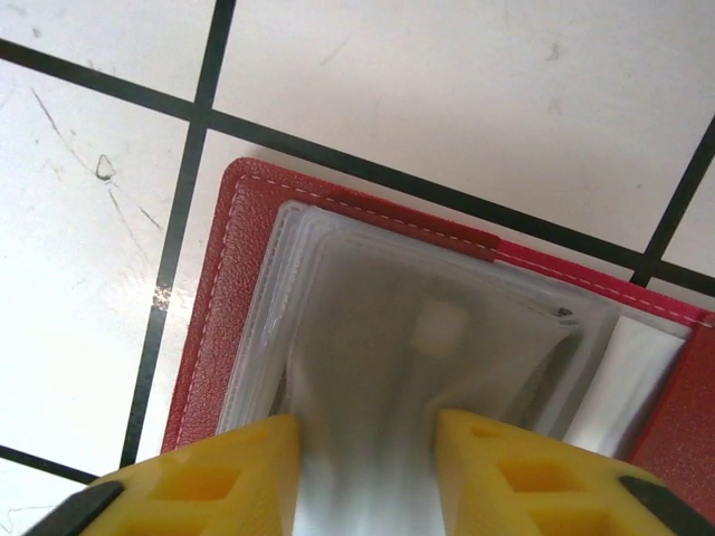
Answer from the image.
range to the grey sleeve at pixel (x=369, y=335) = 0.088m
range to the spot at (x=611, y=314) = 0.092m
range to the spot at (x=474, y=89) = 0.087m
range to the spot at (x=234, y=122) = 0.092m
